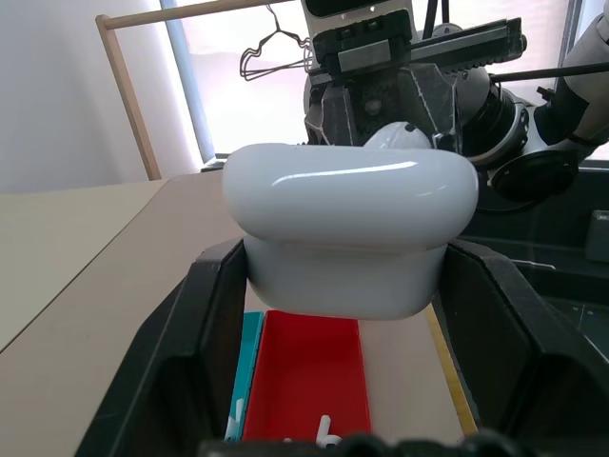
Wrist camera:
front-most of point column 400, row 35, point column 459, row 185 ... Point column 459, row 185.
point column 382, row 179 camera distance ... 0.073 m.
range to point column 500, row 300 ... 0.068 m.
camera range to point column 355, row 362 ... 0.280 m.
